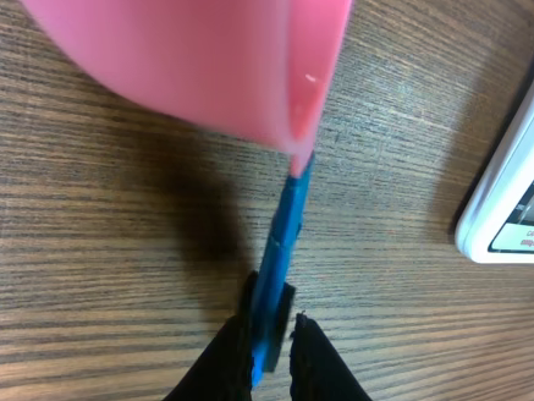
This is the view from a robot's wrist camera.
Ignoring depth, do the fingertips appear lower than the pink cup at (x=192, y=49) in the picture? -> Yes.
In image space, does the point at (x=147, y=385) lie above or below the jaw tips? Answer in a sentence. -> The point at (x=147, y=385) appears below the jaw tips in the shot.
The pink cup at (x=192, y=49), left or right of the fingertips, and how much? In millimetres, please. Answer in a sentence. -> Taken left-right from the claw, the pink cup at (x=192, y=49) is located 16 mm to the left.
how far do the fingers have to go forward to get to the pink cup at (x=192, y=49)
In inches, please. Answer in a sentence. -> The approach-axis offset between the TCP and the pink cup at (x=192, y=49) is 0.5 in.
